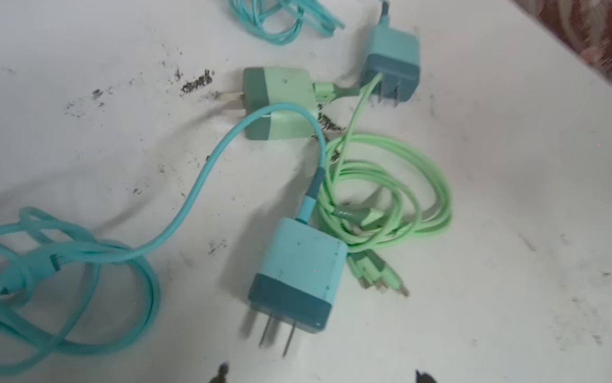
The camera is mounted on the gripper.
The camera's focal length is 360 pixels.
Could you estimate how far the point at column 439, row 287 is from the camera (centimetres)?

around 21.9 cm

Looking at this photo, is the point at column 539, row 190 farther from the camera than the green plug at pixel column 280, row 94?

yes

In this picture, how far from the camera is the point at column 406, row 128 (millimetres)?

around 270 mm

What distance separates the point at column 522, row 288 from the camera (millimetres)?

around 228 mm

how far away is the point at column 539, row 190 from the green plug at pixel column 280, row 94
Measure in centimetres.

around 20.7 cm

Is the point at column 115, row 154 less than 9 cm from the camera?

no

